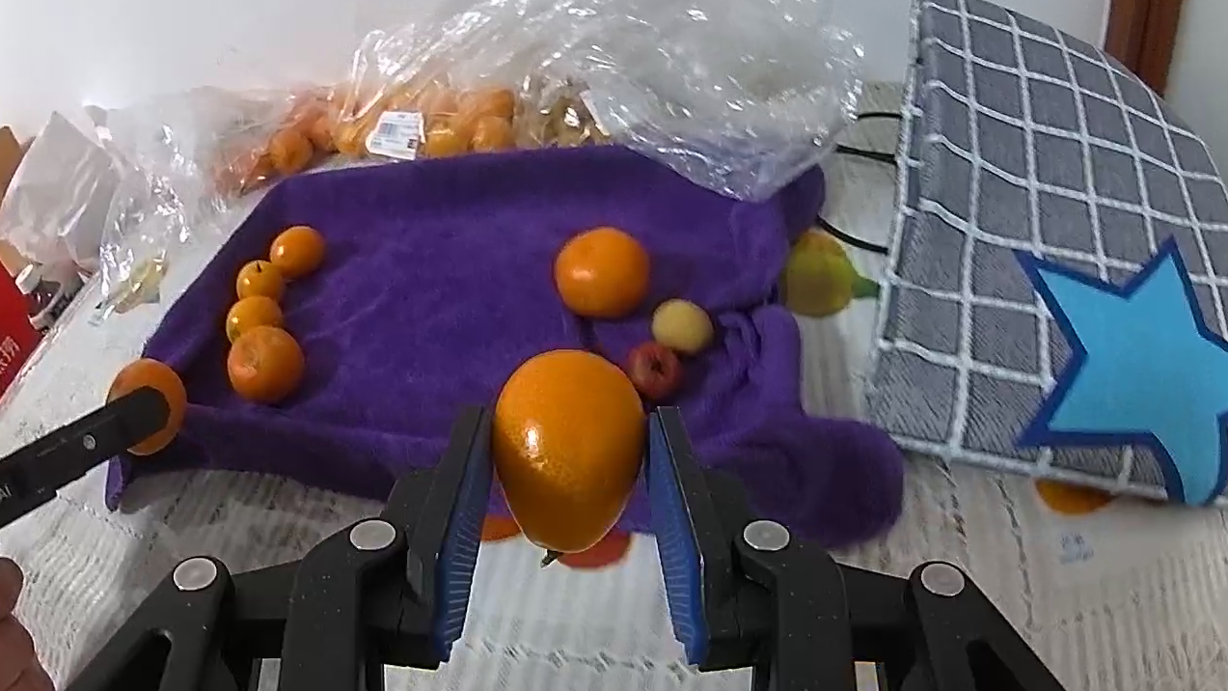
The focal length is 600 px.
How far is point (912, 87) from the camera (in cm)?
30.8
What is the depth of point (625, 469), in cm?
11.1
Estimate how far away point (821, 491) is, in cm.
17.0
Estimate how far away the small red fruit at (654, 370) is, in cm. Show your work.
Real span ~ 2.3 cm
Edge pixels: (633, 349), (674, 390)
Span in the image = sqrt((674 - 633)**2 + (390 - 349)**2) = 58 px
Distance from the camera = focal length * real span / span in the image = 600 * 2.3 / 58 = 23.8 cm
